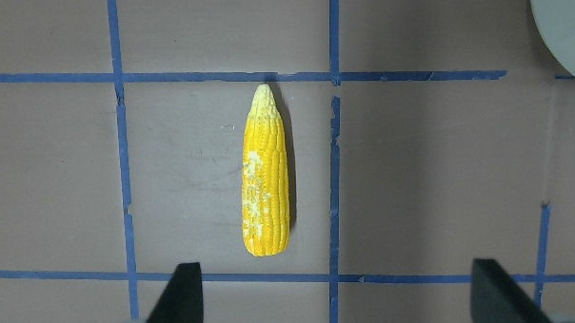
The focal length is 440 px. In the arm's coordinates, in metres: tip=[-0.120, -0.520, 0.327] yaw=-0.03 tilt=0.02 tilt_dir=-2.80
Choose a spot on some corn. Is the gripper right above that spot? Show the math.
Corn: pixel (265, 201)
Going straight down, the gripper lands at: (317, 129)
Error right in the picture ~ -0.056 m
Error up in the picture ~ -0.068 m
Picture right, in the arm's axes = (cos(yaw), sin(yaw)) = (cos(-0.03), sin(-0.03)) = (1.000, -0.030)
Picture up, in the arm's axes = (-sin(yaw), cos(yaw)) = (0.030, 1.000)
Move = error right * picture right + error up * picture up = -0.056 * (1.000, -0.030) + (-0.068) * (0.030, 1.000) = (-0.058, -0.066) m
New position = tip + move = (-0.120, -0.520) + (-0.058, -0.066) = (-0.178, -0.586) m
Distance to move = sqrt((-0.058)**2 + (-0.066)**2) = 0.088 m
Lined up (within 0.02 m)? 0.088 >= 0.02, so no
